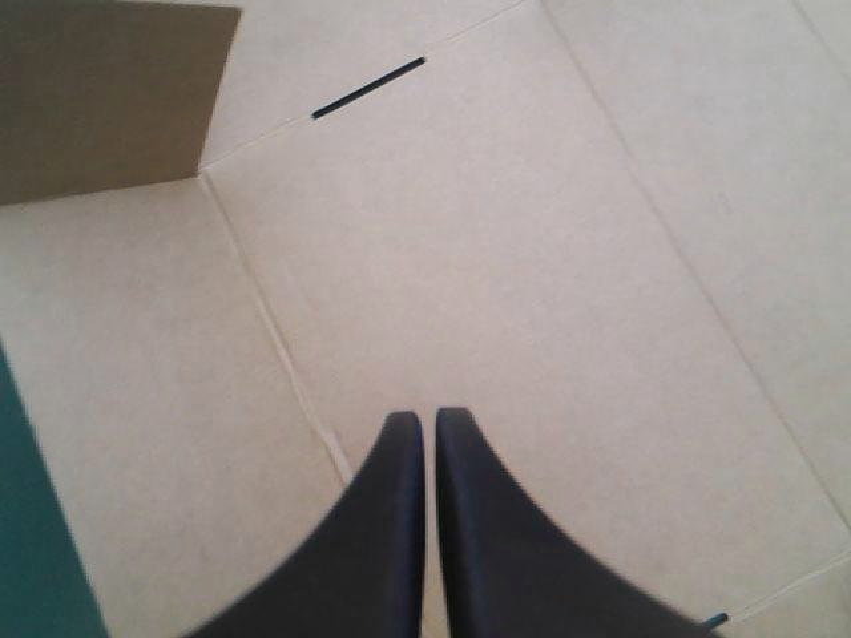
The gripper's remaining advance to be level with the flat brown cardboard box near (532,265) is 186 mm.
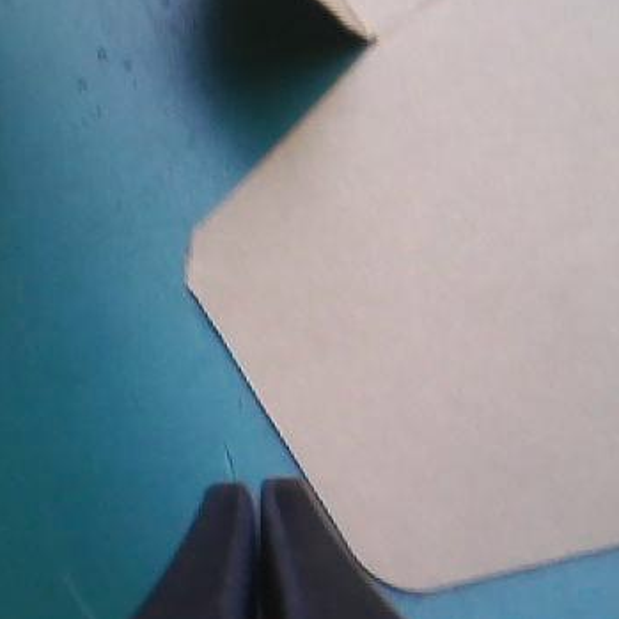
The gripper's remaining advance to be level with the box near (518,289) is 149 mm.
